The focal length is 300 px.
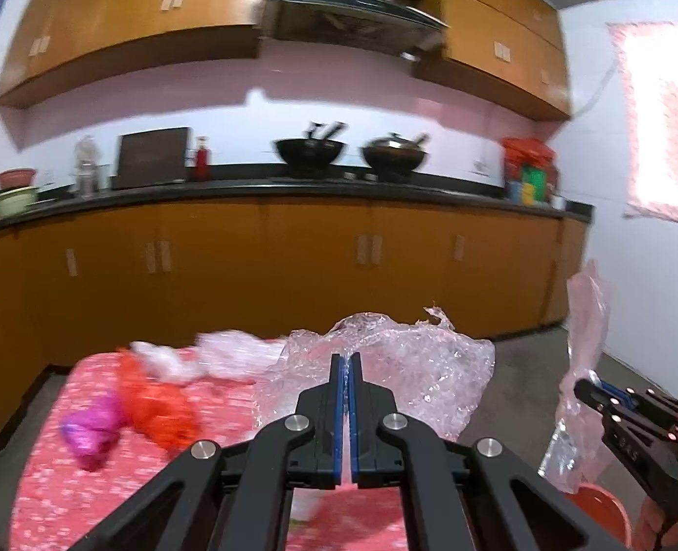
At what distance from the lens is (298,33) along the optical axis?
118.6 cm

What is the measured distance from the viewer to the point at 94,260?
849 millimetres

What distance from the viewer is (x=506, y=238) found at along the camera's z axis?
1282 mm

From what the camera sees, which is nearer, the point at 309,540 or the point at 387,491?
the point at 309,540

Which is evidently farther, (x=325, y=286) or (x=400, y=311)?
(x=400, y=311)

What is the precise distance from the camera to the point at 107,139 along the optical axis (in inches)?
45.78

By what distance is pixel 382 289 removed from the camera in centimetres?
118.7

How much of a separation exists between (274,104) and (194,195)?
0.795 metres

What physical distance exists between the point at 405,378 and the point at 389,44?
1.774 metres

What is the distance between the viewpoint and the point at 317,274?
3.608 ft

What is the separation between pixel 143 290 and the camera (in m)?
0.937

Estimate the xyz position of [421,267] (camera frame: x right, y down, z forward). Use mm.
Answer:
(339, -35, 1206)

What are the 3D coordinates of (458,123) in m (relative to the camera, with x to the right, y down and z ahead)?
(0.754, -0.982, 1.645)

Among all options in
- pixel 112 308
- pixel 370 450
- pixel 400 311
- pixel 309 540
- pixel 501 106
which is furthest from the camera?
pixel 501 106

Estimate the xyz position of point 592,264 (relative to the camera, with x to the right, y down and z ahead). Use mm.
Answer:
(228, -12, 201)

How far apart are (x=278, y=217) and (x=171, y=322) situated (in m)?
0.561

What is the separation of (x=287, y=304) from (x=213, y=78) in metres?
1.248

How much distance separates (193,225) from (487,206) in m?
1.188

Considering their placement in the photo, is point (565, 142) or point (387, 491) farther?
point (565, 142)

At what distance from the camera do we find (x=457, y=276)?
4.157 feet

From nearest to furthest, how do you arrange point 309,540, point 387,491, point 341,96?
point 309,540 < point 387,491 < point 341,96

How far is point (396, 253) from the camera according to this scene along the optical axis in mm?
1158

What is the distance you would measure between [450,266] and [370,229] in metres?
0.415
